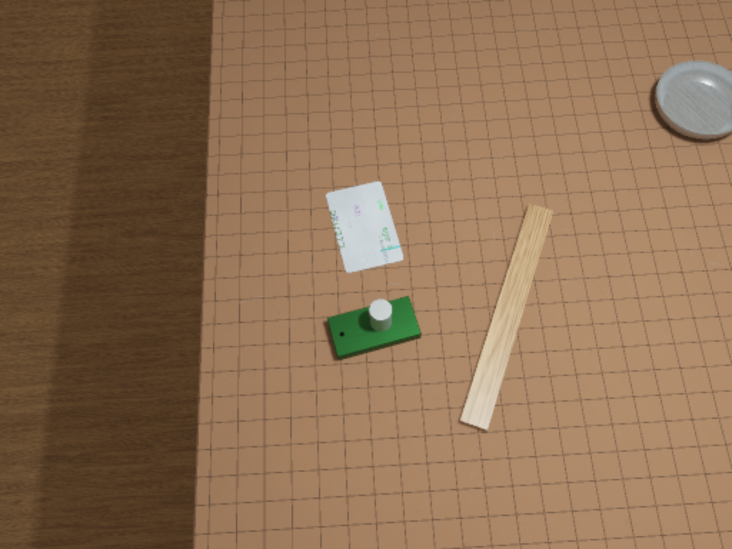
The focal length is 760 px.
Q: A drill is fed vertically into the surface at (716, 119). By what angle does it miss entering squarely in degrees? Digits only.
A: 0
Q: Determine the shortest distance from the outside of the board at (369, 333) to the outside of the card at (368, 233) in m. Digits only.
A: 0.04
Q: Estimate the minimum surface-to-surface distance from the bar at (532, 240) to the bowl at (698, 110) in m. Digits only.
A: 0.15
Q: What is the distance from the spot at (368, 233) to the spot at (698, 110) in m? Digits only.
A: 0.35
